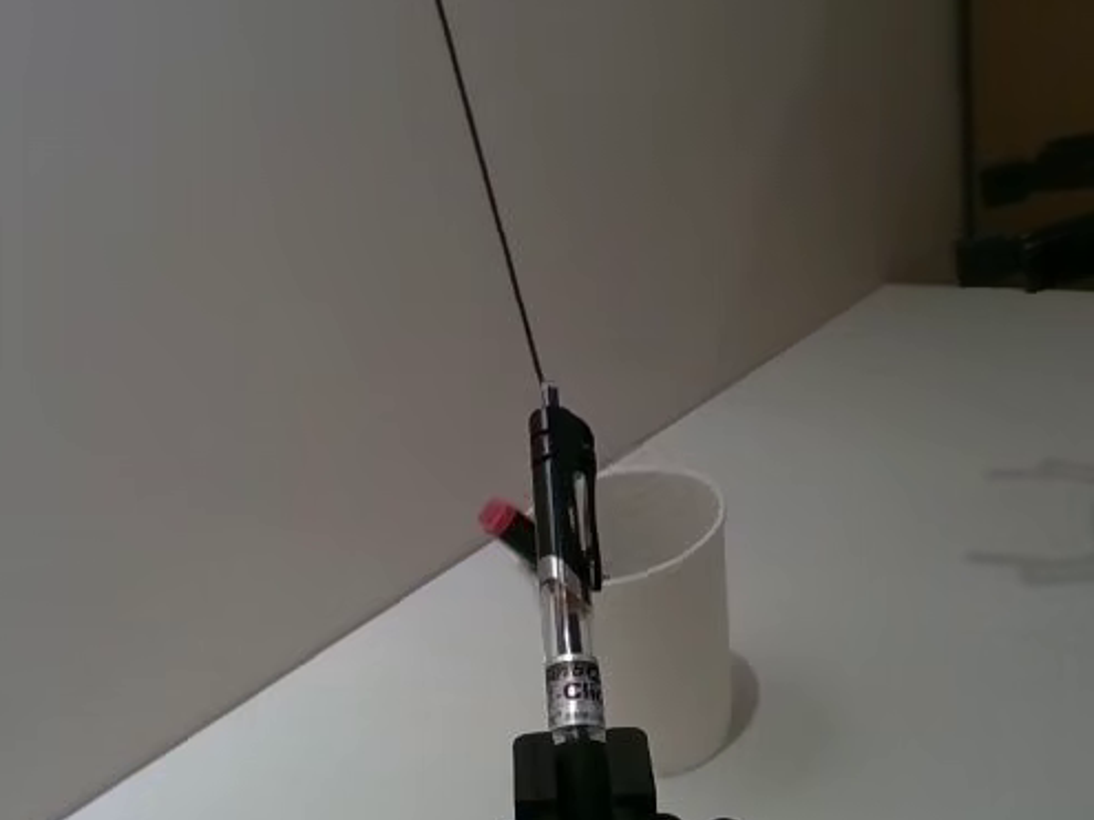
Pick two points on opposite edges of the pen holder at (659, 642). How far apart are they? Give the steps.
Actual size ≈ 13.1 cm
Edges: (655, 468), (668, 775)
Apparent size = √((668 - 655)² + (775 - 468)²) = 307 px
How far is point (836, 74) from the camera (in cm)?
71.6
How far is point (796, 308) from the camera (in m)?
0.761
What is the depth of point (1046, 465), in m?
0.528
